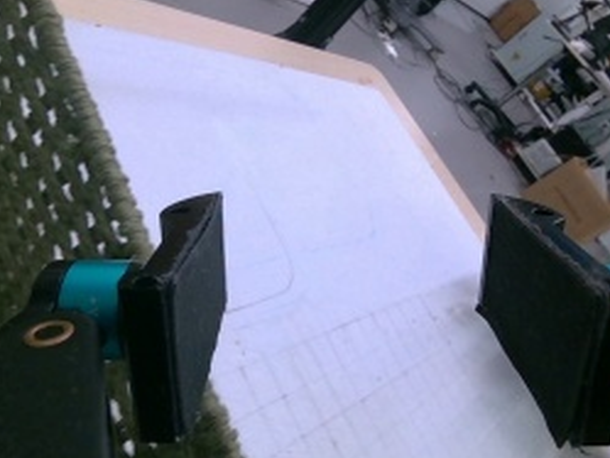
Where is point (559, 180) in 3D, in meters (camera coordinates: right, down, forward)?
(1.369, -0.264, 2.841)

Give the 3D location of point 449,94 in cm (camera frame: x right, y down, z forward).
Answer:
(88.9, -82.9, 323.9)

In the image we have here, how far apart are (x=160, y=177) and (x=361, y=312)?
0.566ft

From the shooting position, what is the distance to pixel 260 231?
0.366 m

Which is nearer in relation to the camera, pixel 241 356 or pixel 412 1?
pixel 241 356

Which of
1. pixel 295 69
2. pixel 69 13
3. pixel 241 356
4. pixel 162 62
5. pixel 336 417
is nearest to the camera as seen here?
pixel 241 356

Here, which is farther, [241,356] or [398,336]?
[398,336]

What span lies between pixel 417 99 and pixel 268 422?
267.0cm

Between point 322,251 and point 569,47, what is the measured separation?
3803 mm

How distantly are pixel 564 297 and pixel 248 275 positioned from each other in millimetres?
270

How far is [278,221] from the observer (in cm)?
38.7

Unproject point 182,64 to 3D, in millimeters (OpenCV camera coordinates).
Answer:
(-97, -130, 415)

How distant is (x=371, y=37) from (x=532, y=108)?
5.217 feet

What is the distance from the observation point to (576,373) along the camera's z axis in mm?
72

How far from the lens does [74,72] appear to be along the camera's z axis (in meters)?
0.157

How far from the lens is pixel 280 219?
0.390 m

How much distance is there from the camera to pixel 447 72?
135.29 inches

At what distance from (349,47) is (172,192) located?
7.771 feet

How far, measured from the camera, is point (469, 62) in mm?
3929

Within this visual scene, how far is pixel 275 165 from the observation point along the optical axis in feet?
1.393

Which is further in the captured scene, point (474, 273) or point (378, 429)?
point (474, 273)

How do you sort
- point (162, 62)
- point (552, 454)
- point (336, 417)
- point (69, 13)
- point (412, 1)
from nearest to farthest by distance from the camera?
point (336, 417) < point (69, 13) < point (162, 62) < point (552, 454) < point (412, 1)

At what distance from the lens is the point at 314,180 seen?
17.79 inches
